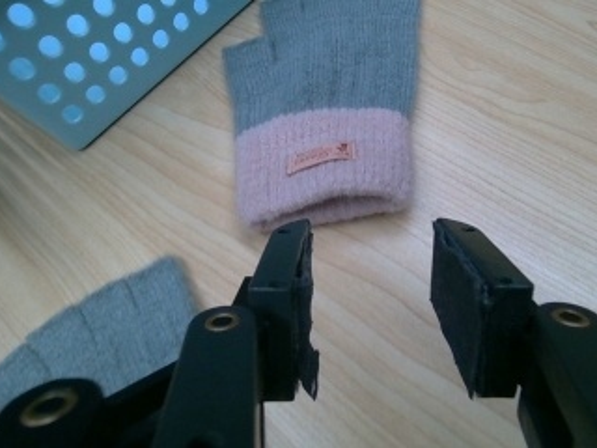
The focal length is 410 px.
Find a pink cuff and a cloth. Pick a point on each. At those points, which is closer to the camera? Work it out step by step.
Pink cuff: at (321, 159), depth ~ 18.0 cm
Cloth: at (321, 77), depth ~ 20.9 cm
Comparison: 18.0 < 20.9
Closer to the camera: pink cuff
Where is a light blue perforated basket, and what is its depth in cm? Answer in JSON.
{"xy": [68, 56], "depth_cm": 18.2}
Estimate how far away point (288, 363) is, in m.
0.07
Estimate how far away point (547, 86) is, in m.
0.21
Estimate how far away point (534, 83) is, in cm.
20.9
